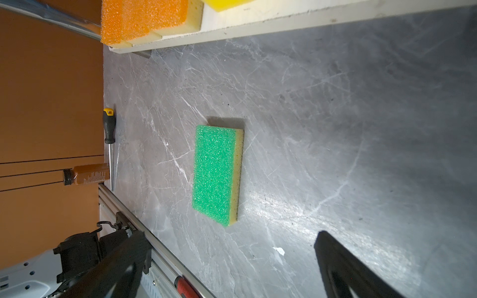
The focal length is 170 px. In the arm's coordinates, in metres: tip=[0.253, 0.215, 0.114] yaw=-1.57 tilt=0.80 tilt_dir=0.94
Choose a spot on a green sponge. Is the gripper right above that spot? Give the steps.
Green sponge: at (219, 142)
Spot straight below the gripper: (294, 193)
Error right in the picture ≈ -0.086 m
Error up in the picture ≈ 0.049 m
Picture right, in the arm's axes = (cos(yaw), sin(yaw)) = (cos(-1.57), sin(-1.57)) = (0.001, -1.000)
Picture up, in the arm's axes = (-sin(yaw), cos(yaw)) = (1.000, 0.001)
Move = error right * picture right + error up * picture up = -0.086 * (0.001, -1.000) + 0.049 * (1.000, 0.001) = (0.049, 0.086) m
Goal = tip + move = (0.253, 0.215) + (0.049, 0.086) = (0.302, 0.301) m
Length of the move = sqrt(0.049^2 + 0.086^2) = 0.099 m
Lined up (within 0.02 m)? 0.099 >= 0.02, so no
